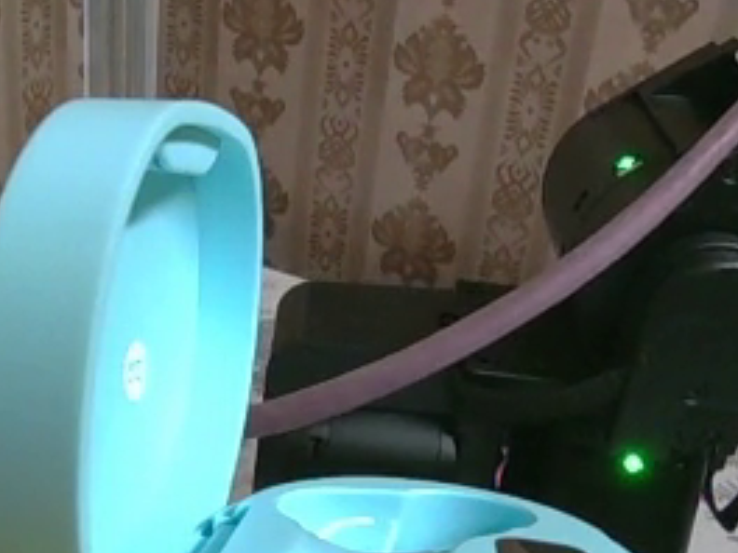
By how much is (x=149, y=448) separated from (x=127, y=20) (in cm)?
78.9

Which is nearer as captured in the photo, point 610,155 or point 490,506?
point 490,506

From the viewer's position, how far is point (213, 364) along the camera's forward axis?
11.0cm

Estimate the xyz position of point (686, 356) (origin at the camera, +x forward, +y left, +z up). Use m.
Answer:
(0.247, -0.073, -0.018)

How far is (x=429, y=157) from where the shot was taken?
794 millimetres

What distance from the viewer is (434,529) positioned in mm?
103

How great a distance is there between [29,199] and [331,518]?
47 millimetres

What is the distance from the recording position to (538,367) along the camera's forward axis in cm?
27.7

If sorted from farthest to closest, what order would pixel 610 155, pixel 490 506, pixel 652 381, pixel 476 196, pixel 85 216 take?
pixel 476 196 → pixel 610 155 → pixel 652 381 → pixel 490 506 → pixel 85 216

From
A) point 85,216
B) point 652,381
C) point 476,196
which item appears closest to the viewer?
point 85,216

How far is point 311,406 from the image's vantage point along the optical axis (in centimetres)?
25.9

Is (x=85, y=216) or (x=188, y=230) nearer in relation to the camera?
(x=85, y=216)

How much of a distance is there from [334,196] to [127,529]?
29.90 inches

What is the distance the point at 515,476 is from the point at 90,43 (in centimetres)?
65.1

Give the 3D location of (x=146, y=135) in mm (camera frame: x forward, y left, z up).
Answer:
(74, 15, 9)

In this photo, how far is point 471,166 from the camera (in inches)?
30.80

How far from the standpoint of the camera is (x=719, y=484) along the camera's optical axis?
625 mm

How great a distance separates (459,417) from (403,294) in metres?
0.043

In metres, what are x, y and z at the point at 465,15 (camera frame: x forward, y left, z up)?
(0.743, -0.066, 0.177)

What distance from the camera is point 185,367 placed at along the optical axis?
0.353 ft

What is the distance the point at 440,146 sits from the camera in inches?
31.02

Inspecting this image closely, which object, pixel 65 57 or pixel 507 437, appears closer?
pixel 507 437

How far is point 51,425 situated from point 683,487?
0.250 metres
